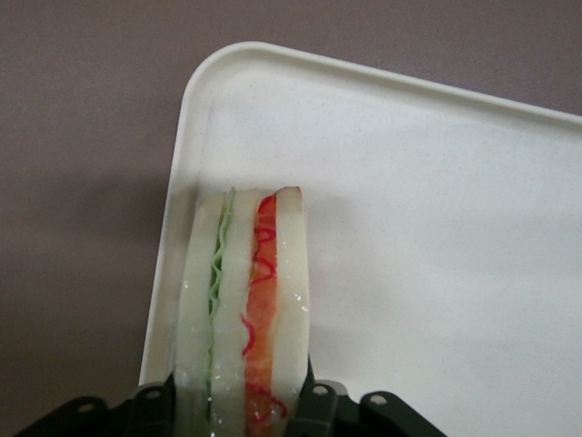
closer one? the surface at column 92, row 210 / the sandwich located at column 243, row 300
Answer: The sandwich located at column 243, row 300.
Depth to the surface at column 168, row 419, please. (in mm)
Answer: Its depth is about 96 millimetres.
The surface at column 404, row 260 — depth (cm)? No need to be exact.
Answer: I'd estimate 19 centimetres.
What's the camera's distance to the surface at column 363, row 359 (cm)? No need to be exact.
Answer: Close to 20 centimetres.
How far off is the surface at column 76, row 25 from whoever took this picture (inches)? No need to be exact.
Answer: The depth is 7 inches.
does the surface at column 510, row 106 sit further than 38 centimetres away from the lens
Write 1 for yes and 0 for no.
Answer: 0
